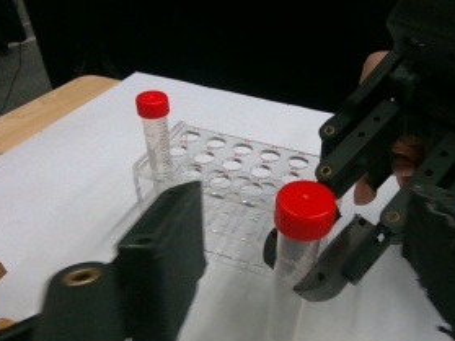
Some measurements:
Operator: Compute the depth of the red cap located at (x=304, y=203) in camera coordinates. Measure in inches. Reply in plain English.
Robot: The range from the camera to the red cap located at (x=304, y=203) is 4.8 inches.
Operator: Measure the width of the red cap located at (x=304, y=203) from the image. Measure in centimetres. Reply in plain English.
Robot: Side to side, the width of the red cap located at (x=304, y=203) is about 2.0 centimetres.
